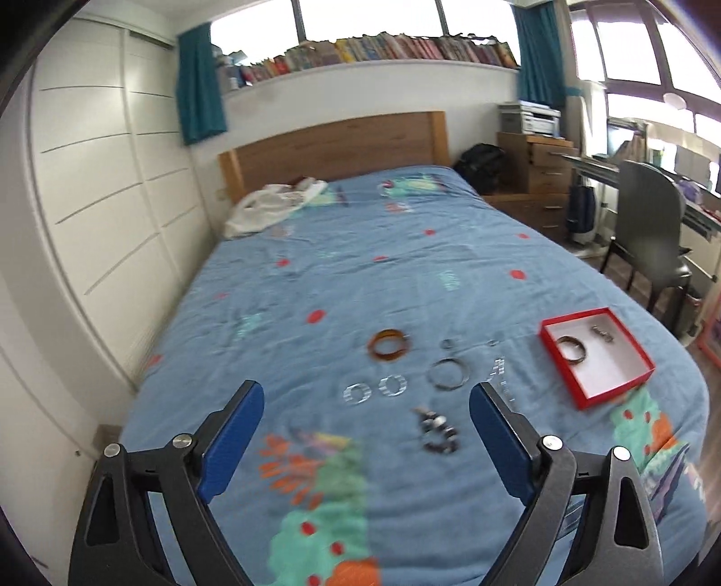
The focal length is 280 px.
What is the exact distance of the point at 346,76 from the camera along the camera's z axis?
136.6cm

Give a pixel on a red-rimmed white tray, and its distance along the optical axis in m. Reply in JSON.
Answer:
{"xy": [553, 349], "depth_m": 0.442}

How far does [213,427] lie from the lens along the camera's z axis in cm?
7.6

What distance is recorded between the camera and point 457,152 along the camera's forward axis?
68.02 inches

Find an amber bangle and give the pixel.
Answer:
[388, 345]

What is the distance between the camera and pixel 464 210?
1145 mm

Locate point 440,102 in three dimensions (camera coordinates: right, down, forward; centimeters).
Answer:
(52.2, -144.9, 151.1)

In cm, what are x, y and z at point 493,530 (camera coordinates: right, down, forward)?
(16.4, 28.7, 24.5)

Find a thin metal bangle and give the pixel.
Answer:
(449,374)

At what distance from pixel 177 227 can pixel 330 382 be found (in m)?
1.517

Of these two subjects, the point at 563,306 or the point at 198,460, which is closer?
the point at 198,460

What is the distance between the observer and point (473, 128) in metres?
1.631

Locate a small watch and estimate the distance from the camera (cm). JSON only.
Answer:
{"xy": [603, 333], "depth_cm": 44.5}

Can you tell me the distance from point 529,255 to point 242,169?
1768 mm

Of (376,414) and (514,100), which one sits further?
(514,100)

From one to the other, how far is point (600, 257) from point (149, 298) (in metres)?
2.918

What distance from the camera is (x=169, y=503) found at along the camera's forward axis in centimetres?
4.1

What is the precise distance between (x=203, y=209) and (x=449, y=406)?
2083 mm

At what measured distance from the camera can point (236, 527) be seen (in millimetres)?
288

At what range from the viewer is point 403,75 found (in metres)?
1.391

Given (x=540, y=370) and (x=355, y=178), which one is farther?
(x=355, y=178)
